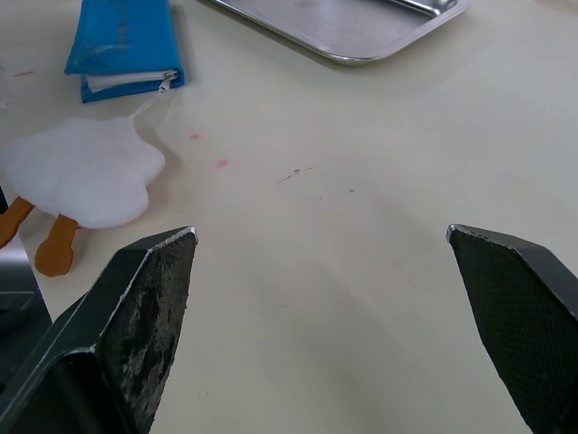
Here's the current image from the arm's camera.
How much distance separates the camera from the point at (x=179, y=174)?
231 millimetres
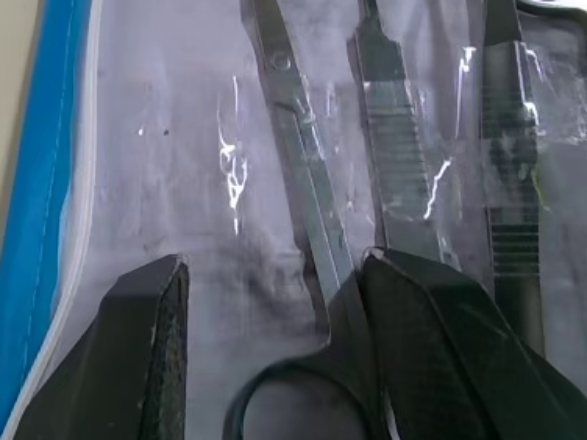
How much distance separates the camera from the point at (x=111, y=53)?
126 millimetres
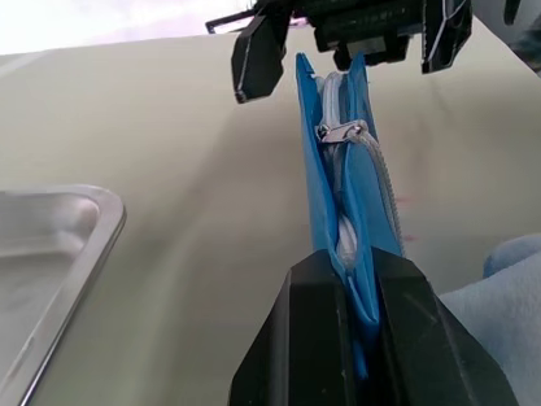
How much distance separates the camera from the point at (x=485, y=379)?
62 millimetres
